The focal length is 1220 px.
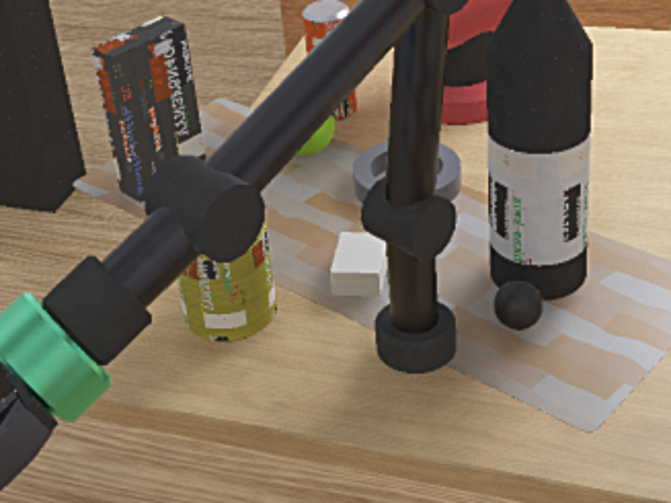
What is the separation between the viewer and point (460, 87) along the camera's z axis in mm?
1379

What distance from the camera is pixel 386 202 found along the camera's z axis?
0.97 m

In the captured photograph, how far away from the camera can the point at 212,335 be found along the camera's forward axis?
109.1 cm

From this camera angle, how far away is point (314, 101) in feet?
2.62

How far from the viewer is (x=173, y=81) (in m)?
1.26

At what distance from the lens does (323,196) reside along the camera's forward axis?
1.28 m

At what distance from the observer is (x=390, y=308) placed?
1.04 metres
